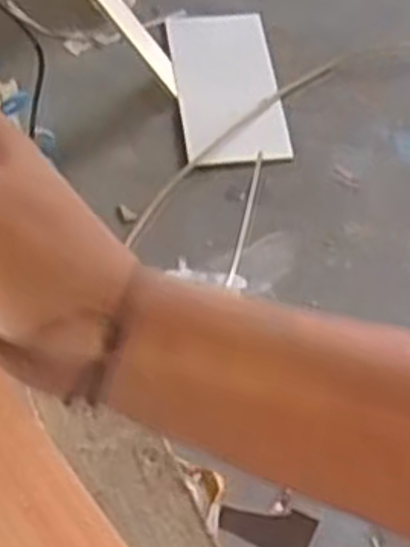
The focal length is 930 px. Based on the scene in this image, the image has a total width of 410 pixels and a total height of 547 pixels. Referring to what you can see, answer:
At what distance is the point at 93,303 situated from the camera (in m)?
0.298

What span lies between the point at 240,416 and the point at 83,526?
0.206 feet

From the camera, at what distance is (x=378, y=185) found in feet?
5.273

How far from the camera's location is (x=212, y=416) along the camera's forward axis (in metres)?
0.306

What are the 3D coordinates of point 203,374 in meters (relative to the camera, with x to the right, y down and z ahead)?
(0.000, 0.033, 0.304)

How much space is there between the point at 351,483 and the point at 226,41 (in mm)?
1547

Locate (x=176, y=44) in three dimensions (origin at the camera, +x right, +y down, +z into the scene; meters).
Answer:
(-0.053, -0.427, 1.767)

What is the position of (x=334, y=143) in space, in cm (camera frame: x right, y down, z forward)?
(22.9, -22.8, 164.2)

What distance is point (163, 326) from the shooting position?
0.304 meters

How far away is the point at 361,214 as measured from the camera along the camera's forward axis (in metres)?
1.576

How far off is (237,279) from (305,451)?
1.205 metres

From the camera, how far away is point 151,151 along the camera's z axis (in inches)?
63.20

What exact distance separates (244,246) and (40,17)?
813mm

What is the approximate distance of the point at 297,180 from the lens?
1620 millimetres

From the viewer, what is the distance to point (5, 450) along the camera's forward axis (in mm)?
285

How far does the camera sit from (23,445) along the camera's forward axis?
0.938 feet
